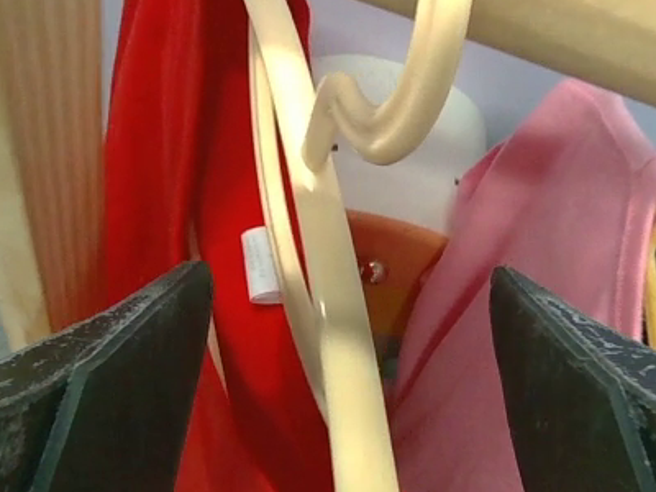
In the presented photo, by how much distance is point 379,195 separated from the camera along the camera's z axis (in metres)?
0.456

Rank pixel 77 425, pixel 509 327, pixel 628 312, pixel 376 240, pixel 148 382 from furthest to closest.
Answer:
pixel 376 240
pixel 628 312
pixel 509 327
pixel 148 382
pixel 77 425

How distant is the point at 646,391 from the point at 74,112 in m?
0.136

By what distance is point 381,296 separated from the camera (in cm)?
50.0

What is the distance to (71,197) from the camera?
178mm

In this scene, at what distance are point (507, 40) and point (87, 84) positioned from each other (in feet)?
0.354

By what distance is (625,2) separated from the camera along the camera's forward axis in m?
0.088

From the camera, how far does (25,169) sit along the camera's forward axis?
0.452 feet

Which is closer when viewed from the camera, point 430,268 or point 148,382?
point 148,382

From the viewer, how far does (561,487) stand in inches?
4.05

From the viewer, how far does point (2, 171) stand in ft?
0.437

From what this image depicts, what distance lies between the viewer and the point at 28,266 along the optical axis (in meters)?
0.170

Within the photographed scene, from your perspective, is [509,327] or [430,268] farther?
[430,268]

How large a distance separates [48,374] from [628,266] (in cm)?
23.5

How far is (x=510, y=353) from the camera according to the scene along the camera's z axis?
5.15 inches

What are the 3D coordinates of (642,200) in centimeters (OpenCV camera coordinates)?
(13.3, -1.9, 26.4)

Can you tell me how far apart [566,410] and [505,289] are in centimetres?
3.9

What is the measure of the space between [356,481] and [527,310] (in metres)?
0.046

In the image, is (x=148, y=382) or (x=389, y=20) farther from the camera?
(x=389, y=20)

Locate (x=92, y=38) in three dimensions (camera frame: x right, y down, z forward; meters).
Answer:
(-0.055, -0.049, 0.150)

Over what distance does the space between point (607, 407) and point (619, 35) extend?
5.4 cm

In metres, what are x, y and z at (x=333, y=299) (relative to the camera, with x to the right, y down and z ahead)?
(0.001, 0.011, 0.138)

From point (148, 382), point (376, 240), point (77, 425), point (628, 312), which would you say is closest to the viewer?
point (77, 425)
